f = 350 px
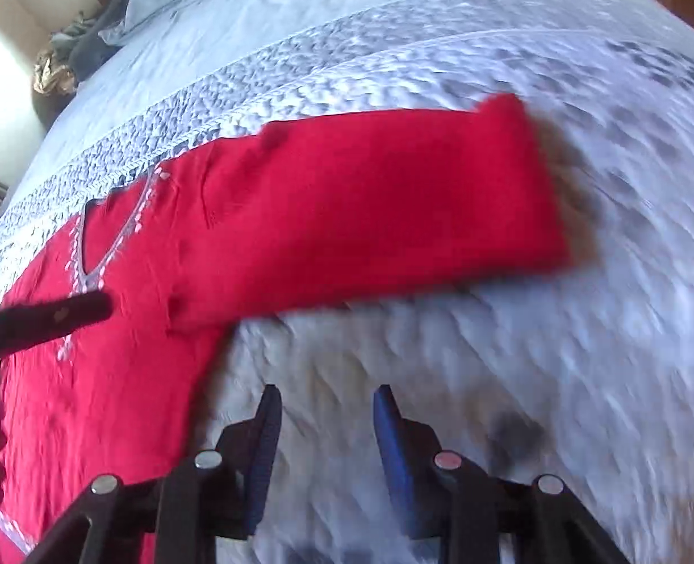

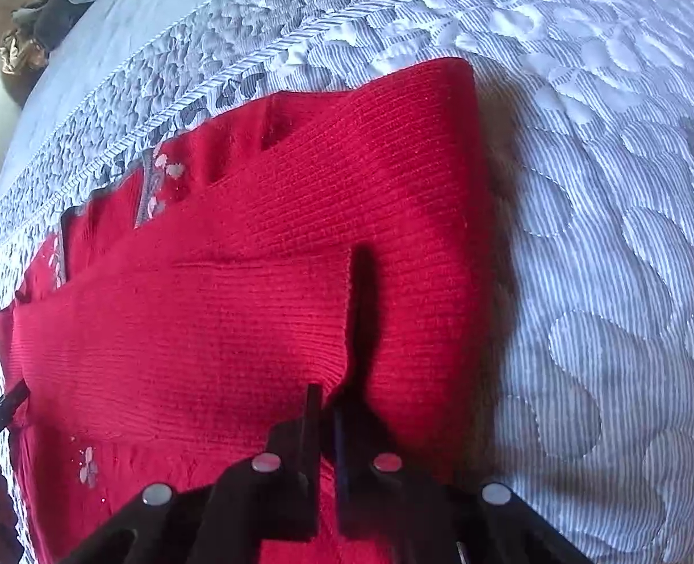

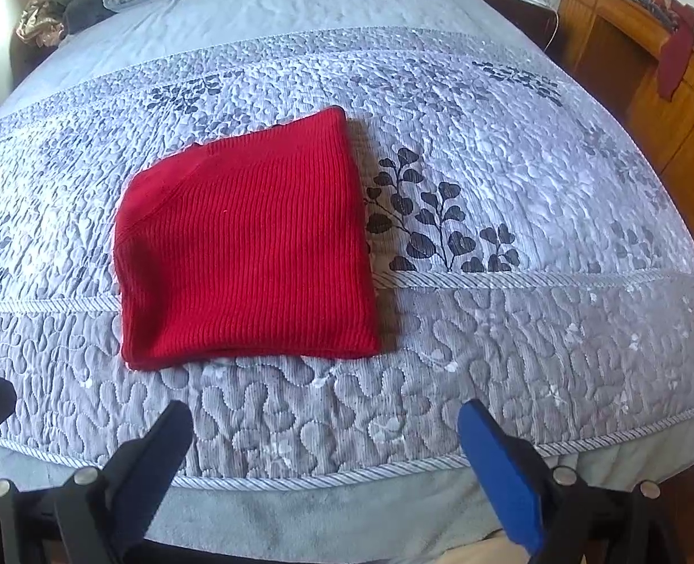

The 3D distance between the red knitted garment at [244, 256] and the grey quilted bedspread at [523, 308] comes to 23.5 cm.
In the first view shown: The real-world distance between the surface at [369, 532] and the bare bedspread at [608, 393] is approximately 11.7 cm.
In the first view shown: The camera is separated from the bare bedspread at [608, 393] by 11.0 cm.
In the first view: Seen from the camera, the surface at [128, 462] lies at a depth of 17.4 cm.
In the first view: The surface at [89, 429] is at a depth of 20.1 cm.
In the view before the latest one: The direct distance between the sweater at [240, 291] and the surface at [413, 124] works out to 8.2 cm.
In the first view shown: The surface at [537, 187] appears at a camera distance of 14.0 cm.
